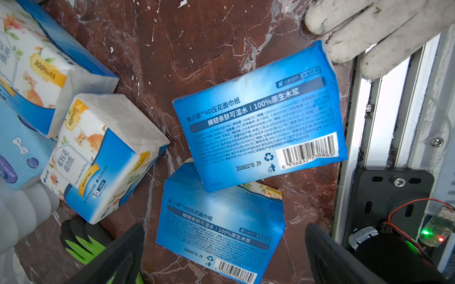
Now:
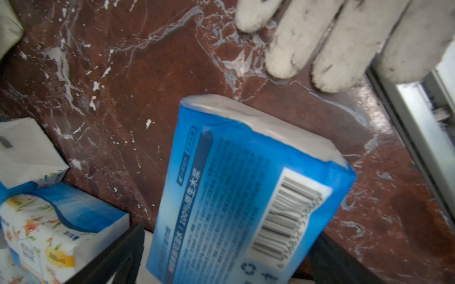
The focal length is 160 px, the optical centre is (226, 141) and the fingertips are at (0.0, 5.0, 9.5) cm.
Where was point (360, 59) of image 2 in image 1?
[356, 48]
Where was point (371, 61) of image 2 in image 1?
[360, 53]
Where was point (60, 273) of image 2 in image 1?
[44, 87]
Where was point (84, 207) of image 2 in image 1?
[71, 45]
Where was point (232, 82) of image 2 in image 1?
[274, 14]
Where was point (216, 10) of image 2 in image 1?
out of view
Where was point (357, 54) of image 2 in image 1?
[356, 44]
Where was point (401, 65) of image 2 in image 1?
[371, 65]
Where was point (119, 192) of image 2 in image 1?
[116, 54]
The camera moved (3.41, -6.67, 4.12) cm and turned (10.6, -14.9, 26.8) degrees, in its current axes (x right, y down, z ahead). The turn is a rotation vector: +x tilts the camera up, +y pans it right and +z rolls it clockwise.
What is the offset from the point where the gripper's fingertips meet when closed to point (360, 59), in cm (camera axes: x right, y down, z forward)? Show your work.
In image 1: (356, 48)
Lens distortion: small
Corrected for the turn = (356, 48) rotated by (-10.6, 14.9, -26.8) degrees = (355, 7)
Disparity in y = 7 - 59 = -52 px
Pixels from centre = 7 - 141 = -134 px
Depth = (focal length * move down - pixels from centre * move ahead) / disparity = (160 * (-6.67) - (-134) * 4.12) / (-52) = (-1067.2 - (-552.08)) / (-52) = -515.12 / (-52) = 9.9 cm
Right of the camera ~ 8.3 cm
Down from the camera ~ -4.8 cm
From the fingertips = (right, down, depth) - fingertips = (8.3, -4.8, 9.9) - (0.0, 5.0, 9.5) = (8.3, -9.8, 0.4) cm
If I closed now, would that point be between the fingertips? no
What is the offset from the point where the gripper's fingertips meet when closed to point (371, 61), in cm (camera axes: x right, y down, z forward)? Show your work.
In image 1: (360, 53)
Lens distortion: small
Corrected for the turn = (360, 53) rotated by (-10.6, 14.9, -26.8) degrees = (363, 8)
Disparity in y = 8 - 61 = -53 px
Pixels from centre = 8 - 141 = -133 px
Depth = (focal length * move down - pixels from centre * move ahead) / disparity = (160 * (-6.67) - (-133) * 4.12) / (-53) = (-1067.2 - (-547.96)) / (-53) = -519.24 / (-53) = 9.8 cm
Right of the camera ~ 9.0 cm
Down from the camera ~ -4.6 cm
From the fingertips = (right, down, depth) - fingertips = (9.0, -4.6, 9.8) - (0.0, 5.0, 9.5) = (9.0, -9.6, 0.3) cm
If I closed now, would that point be between the fingertips? no
